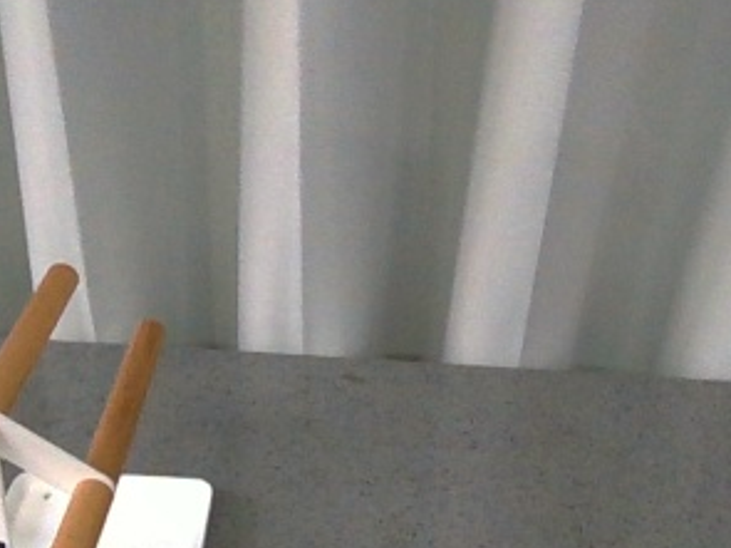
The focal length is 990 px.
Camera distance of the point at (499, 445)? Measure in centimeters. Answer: 60.7 centimeters
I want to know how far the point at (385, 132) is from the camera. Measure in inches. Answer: 24.7 inches
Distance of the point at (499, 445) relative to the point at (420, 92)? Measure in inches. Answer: 8.7 inches
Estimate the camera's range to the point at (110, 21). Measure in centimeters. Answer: 58.8 centimeters
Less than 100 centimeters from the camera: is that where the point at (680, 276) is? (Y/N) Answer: Y
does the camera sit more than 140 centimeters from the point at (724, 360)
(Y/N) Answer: N
